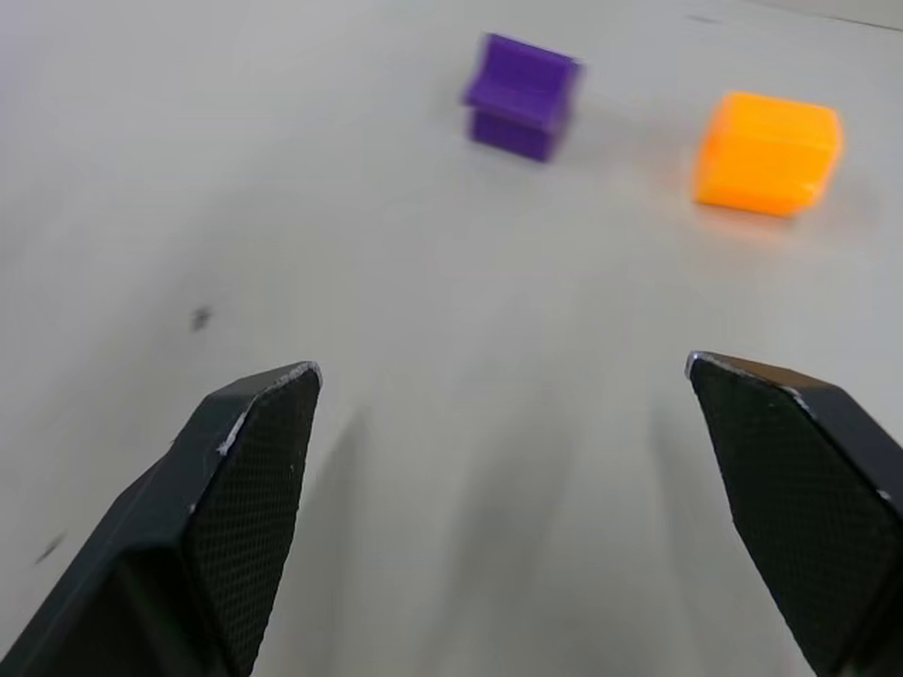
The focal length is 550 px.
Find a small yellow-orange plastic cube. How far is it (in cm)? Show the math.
Location: (768, 151)
Edges: (759, 213), (778, 98)
Apparent size = √((778 - 759)² + (213 - 98)²) = 117 px
True size ≈ 3.2 cm
Depth = focal length · true size / apparent size = 550 · 3.2 / 117 = 15.0 cm
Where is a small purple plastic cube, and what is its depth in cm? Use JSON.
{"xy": [522, 95], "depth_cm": 17.1}
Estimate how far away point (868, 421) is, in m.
0.067
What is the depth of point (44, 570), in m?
0.111
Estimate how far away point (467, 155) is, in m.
0.181
